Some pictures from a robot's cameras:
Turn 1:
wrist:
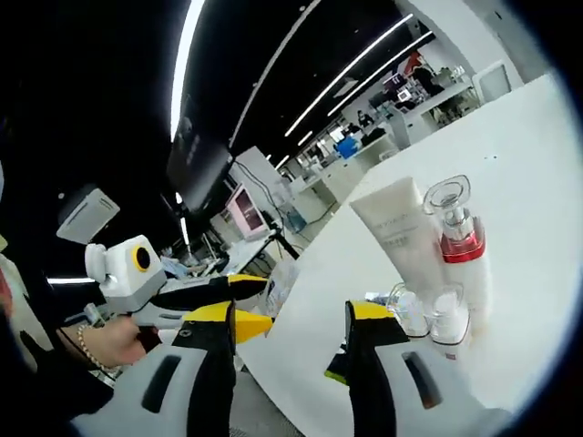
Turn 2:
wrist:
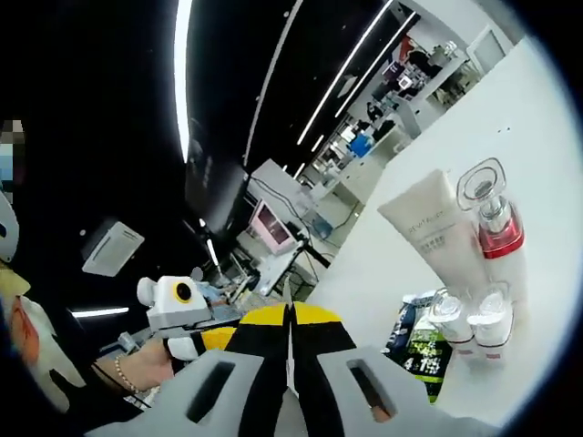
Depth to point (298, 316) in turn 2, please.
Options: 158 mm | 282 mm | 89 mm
89 mm

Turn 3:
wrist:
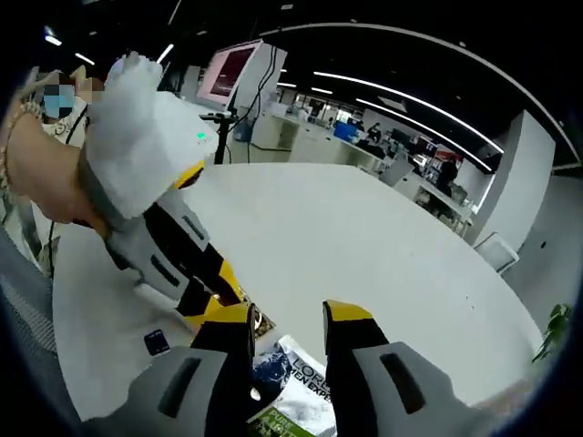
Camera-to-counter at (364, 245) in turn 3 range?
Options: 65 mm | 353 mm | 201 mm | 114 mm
353 mm

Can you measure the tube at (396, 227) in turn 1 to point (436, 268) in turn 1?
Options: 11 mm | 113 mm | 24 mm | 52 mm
52 mm

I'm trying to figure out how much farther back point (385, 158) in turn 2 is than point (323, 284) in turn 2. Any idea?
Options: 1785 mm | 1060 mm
1785 mm

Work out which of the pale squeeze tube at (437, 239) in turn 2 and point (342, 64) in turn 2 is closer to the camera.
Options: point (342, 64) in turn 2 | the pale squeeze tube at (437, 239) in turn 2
the pale squeeze tube at (437, 239) in turn 2

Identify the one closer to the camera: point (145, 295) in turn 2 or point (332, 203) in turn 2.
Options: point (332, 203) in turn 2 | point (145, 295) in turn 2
point (145, 295) in turn 2

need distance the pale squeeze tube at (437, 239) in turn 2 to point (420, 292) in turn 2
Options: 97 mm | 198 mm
198 mm

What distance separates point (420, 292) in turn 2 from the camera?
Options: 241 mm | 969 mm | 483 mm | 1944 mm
241 mm

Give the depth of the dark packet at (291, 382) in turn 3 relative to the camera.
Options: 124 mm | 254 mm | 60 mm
124 mm

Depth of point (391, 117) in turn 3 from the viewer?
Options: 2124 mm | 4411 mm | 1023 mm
4411 mm

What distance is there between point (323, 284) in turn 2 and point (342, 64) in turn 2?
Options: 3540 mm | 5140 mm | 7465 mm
5140 mm

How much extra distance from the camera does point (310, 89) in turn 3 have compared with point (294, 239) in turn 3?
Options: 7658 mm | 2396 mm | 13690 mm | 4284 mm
4284 mm

